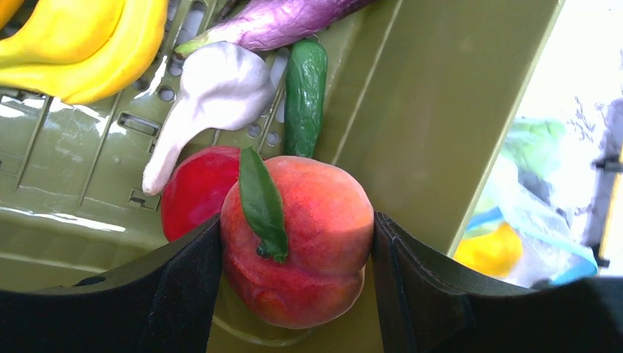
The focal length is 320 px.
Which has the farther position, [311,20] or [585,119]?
[585,119]

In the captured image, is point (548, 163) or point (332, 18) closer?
point (332, 18)

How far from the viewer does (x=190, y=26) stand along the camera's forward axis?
215mm

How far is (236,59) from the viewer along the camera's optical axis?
0.186 m

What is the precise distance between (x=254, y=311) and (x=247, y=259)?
0.075 feet

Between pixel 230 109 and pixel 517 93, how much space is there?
15.1 cm

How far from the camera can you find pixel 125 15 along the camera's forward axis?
16.1cm

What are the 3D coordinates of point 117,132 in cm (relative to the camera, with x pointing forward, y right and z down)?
(21.7, -13.5, -3.3)

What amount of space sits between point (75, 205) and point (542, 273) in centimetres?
37.3

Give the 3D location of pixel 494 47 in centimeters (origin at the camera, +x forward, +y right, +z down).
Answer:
(13.9, 7.9, -5.9)

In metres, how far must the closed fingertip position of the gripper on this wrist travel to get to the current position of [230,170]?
0.050

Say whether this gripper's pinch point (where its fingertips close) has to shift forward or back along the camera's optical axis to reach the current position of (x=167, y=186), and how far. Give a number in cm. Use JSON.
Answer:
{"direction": "forward", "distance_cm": 3.5}

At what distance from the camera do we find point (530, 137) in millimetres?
302

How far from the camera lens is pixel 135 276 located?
7.7 centimetres

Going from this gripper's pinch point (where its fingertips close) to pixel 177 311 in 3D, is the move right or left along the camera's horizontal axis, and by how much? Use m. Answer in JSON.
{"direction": "left", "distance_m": 0.032}

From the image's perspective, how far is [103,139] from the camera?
0.701ft

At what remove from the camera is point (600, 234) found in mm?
492

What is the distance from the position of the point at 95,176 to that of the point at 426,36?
230mm

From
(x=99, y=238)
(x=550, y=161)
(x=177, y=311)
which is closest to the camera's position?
(x=177, y=311)

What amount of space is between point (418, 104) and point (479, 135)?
1.57 inches

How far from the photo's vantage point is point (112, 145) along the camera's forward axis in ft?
0.714

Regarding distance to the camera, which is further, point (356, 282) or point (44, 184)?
point (44, 184)

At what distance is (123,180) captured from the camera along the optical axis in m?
0.225

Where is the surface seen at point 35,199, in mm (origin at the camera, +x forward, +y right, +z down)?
(208, -184, 13)

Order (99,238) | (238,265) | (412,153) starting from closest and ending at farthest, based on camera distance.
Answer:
(238,265) < (412,153) < (99,238)

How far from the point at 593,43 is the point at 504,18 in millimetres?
396

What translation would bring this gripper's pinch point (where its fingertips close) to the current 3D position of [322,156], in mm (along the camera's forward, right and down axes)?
(72, 13, -35)
